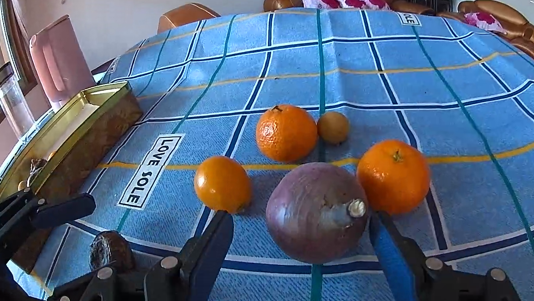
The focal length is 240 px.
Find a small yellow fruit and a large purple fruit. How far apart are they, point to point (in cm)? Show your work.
Small yellow fruit: at (333, 127), depth: about 17.8 cm
Large purple fruit: at (317, 212), depth: about 9.9 cm
Offset across the image: about 4.7 cm
Depth offset = 17.8 - 9.9 = 7.9 cm
Total distance = sqrt(offset across the image^2 + depth offset^2) = sqrt(4.7^2 + 7.9^2) = 9.2 cm
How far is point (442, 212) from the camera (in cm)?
13.5
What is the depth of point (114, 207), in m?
0.160
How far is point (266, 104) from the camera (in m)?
0.251
